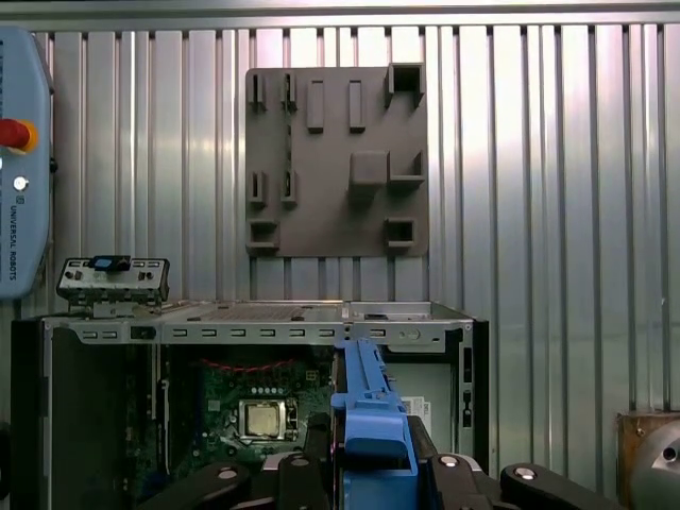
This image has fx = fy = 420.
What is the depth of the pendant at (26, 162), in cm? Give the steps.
Physical size ≈ 28.4 cm
Opposite edges: (26, 31), (26, 294)
Size in pixels = 294 − 31 = 263 px
Depth = focal length × physical size ÷ size in pixels = 420 × 28.4 ÷ 263 = 45.4 cm
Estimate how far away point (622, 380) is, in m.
0.483
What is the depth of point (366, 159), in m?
0.341
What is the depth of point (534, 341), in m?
0.484
